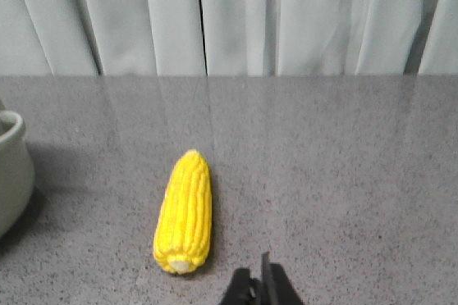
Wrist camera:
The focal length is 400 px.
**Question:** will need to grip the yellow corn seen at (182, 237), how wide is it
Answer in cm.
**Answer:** 4.9 cm or so.

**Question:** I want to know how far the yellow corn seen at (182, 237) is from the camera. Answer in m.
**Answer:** It's 0.358 m away.

